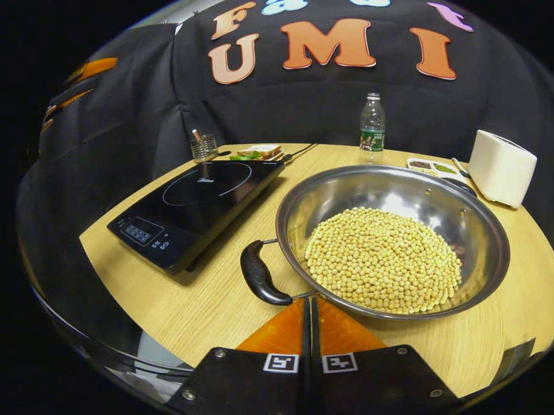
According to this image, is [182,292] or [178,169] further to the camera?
[178,169]

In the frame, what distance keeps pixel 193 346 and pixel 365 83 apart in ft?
2.884

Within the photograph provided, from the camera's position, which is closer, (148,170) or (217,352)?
(217,352)

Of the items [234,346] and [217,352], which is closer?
[217,352]

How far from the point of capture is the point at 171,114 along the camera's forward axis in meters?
0.878

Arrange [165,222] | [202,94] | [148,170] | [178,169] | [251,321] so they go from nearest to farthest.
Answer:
1. [251,321]
2. [165,222]
3. [178,169]
4. [202,94]
5. [148,170]

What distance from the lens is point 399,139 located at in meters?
0.608

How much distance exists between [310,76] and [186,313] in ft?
2.776

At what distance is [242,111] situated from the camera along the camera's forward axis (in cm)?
79.4

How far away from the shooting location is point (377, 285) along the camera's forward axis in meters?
0.173

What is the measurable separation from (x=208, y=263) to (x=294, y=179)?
0.940ft

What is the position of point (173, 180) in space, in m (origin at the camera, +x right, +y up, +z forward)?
(-0.251, 0.074, 0.432)

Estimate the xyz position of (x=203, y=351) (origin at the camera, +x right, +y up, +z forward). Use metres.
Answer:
(-0.086, -0.166, 0.145)

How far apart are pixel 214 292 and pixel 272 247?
0.105 m

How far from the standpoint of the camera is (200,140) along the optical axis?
23.53 inches

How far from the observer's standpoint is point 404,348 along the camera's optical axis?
53 millimetres

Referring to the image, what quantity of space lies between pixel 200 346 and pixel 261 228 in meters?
0.216

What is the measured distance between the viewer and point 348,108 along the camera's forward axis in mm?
628

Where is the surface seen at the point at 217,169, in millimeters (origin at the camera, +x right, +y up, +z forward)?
(-139, 98, 441)

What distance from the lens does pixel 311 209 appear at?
0.268 meters

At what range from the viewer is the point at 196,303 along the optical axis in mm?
203

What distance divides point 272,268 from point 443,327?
0.218 m

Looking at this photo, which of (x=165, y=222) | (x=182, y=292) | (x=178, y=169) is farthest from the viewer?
(x=178, y=169)
